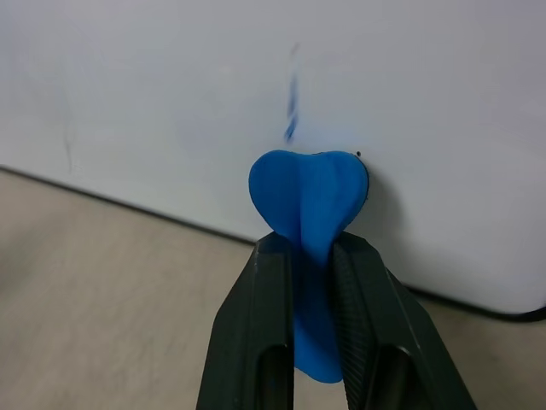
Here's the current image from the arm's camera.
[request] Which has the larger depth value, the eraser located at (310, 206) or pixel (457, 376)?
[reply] the eraser located at (310, 206)
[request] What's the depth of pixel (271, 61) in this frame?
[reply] 3.7 inches
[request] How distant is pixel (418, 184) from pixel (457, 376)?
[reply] 2.2 inches
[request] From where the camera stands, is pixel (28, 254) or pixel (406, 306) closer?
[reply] pixel (406, 306)
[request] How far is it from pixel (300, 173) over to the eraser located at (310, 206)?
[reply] 0.4 inches
